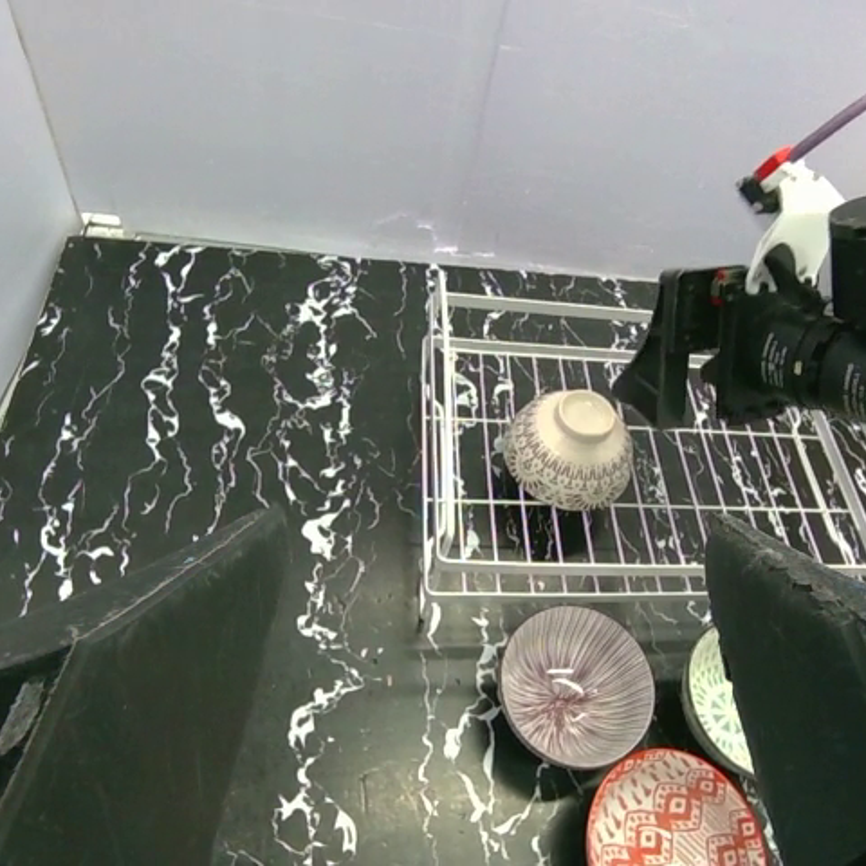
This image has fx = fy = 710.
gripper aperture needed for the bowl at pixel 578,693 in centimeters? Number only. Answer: 10.9
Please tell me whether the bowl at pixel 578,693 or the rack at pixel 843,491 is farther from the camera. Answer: rack
